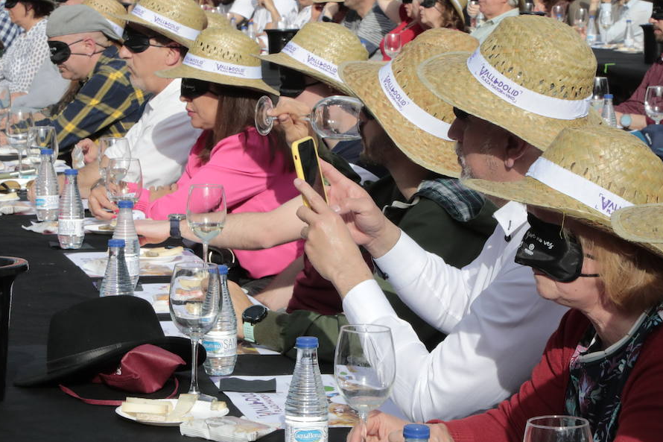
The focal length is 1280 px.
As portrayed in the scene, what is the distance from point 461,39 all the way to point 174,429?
1.77m

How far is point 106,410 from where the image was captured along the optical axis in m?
2.61

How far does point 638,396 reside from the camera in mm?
2157

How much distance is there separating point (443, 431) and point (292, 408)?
0.28 meters

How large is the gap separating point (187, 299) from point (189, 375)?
30cm

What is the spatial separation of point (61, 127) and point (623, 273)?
4364 millimetres

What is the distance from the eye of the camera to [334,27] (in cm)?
452

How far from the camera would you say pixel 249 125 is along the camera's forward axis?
4.79 meters

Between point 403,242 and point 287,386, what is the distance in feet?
1.46

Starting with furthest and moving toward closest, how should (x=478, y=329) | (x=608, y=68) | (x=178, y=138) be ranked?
(x=608, y=68)
(x=178, y=138)
(x=478, y=329)

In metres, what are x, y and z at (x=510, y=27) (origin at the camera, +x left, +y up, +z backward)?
(-0.41, 0.45, -2.93)

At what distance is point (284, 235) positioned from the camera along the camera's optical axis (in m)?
4.16

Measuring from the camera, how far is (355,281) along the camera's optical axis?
273cm

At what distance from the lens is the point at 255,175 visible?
4.64 metres

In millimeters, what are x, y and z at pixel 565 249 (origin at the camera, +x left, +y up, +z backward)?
(-403, -49, -2213)

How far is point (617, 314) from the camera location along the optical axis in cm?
222

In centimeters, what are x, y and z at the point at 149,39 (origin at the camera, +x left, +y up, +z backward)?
(81, 80, -564)

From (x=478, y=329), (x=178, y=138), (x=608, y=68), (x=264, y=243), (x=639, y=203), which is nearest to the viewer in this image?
(x=639, y=203)

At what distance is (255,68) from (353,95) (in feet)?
3.84

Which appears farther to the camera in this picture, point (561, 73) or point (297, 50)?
point (297, 50)

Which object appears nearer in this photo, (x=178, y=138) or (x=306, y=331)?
(x=306, y=331)

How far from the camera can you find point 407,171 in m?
3.44

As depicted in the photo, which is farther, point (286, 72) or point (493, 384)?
point (286, 72)
